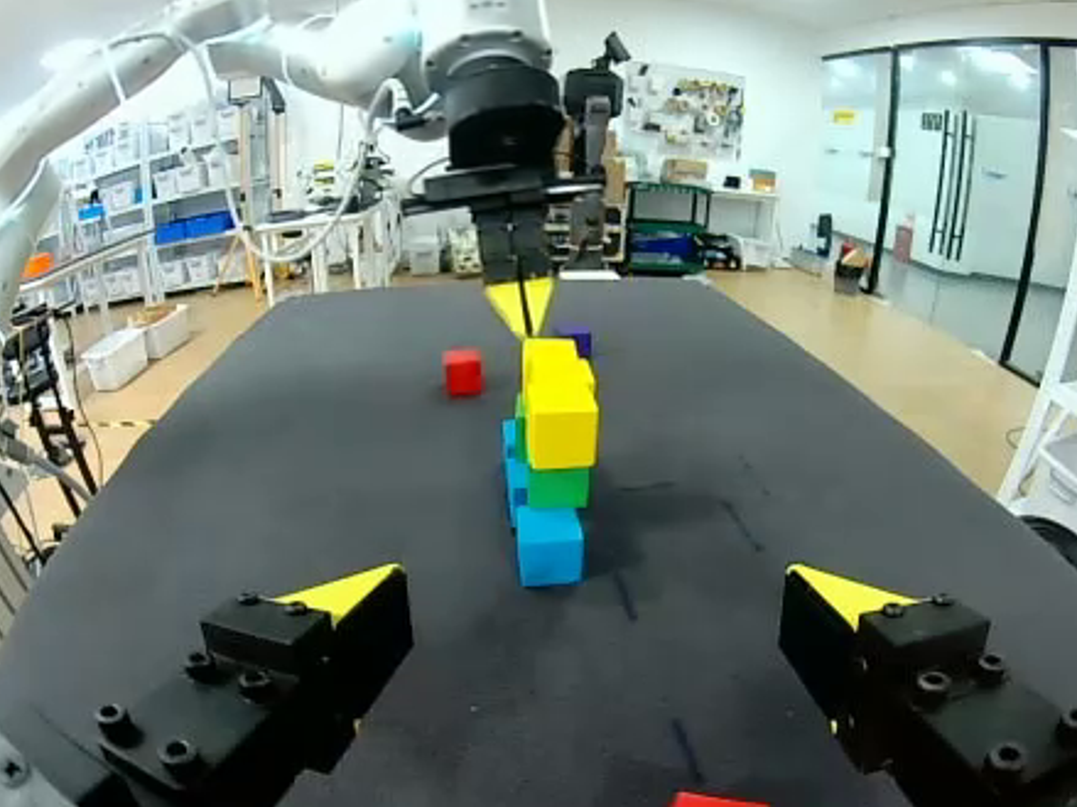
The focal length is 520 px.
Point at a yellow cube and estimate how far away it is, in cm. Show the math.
Position in the image: (563, 410)
Endpoints: (561, 378), (561, 469)
Size in pixels = 469 - 378 = 91 px
Actual size ~ 4.3 cm
Depth = focal length * actual size / size in pixels = 520 * 4.3 / 91 = 24.6 cm
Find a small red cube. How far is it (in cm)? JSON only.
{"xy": [464, 366], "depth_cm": 42.1}
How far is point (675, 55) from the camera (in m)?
3.83
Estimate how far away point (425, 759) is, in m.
0.15
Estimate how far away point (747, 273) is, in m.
4.35
